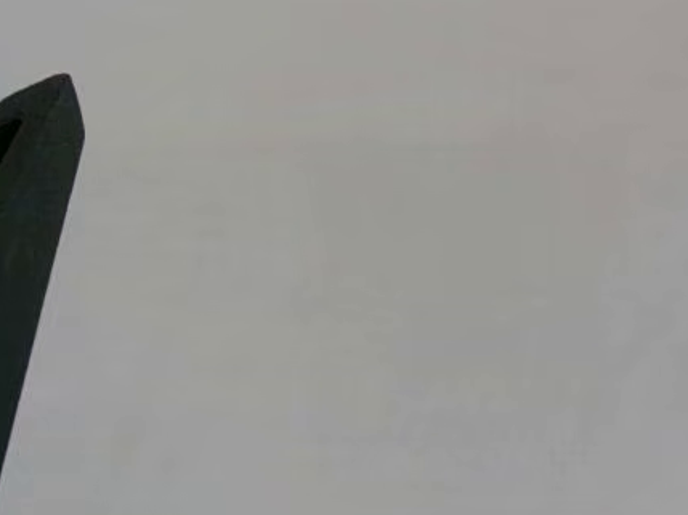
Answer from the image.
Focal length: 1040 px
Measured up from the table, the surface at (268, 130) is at 0 cm.
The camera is 28 cm above the table.
